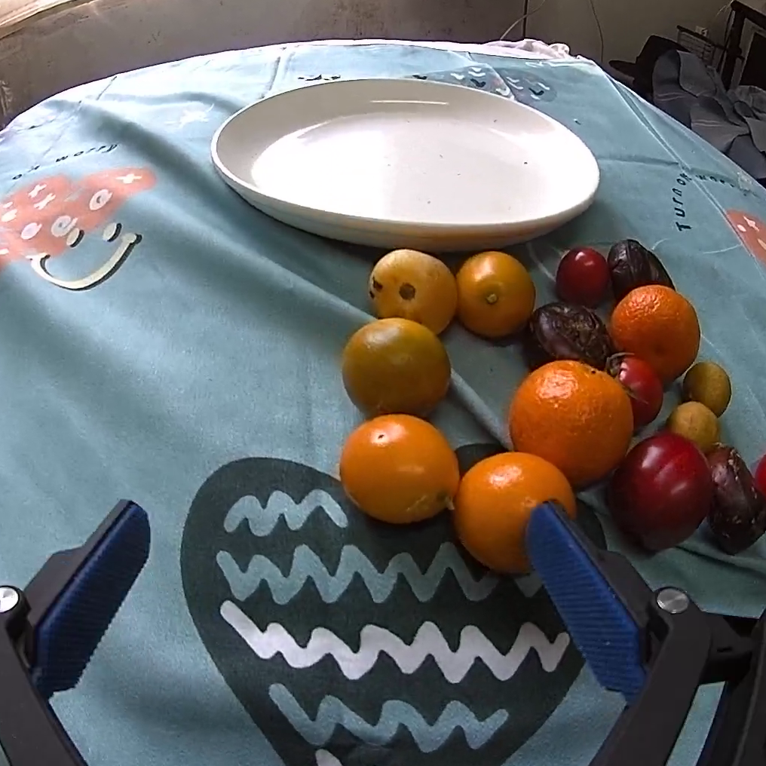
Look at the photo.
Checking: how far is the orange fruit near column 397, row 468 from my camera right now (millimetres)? Around 133 millimetres.
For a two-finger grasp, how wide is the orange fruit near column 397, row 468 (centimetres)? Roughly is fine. That'd be about 4 centimetres.
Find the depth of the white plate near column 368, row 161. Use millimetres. The camera is 297 millimetres from the white plate near column 368, row 161.
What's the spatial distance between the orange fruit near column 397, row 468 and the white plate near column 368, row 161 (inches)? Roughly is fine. Around 9 inches.
